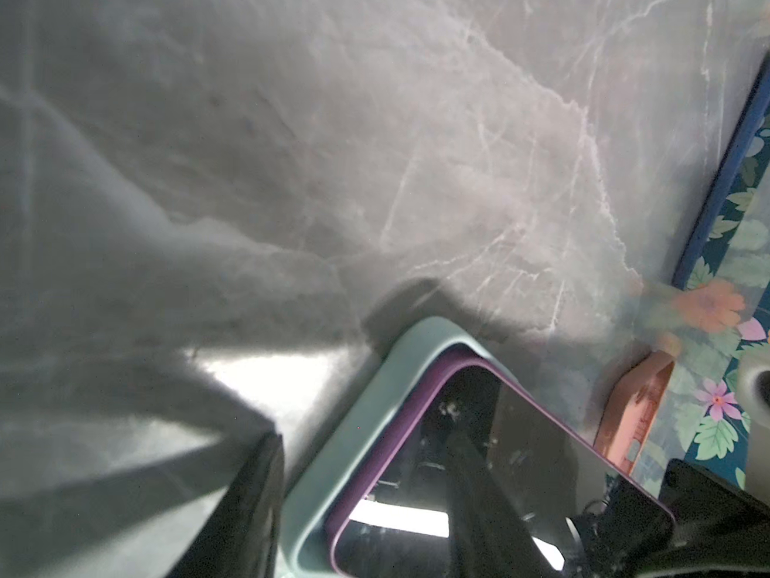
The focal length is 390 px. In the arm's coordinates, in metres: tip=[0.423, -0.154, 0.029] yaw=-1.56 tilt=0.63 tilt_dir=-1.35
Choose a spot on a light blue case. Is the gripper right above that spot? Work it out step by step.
Light blue case: pixel (434, 334)
Spot straight below the gripper: (342, 431)
Error right in the image ≈ 0.028 m
Error up in the image ≈ 0.019 m
Image right, in the arm's axes = (cos(yaw), sin(yaw)) = (cos(-1.56), sin(-1.56)) = (0.011, -1.000)
Image up, in the arm's axes = (-sin(yaw), cos(yaw)) = (1.000, 0.011)
Move = error right × image right + error up × image up = 0.028 × (0.011, -1.000) + 0.019 × (1.000, 0.011) = (0.019, -0.028) m
Goal = tip + move = (0.423, -0.154) + (0.019, -0.028) = (0.442, -0.182) m
Distance to move = √(0.019² + (-0.028)²) = 0.034 m
Lined up (within 0.02 m)? 0.034 ≥ 0.02, so no
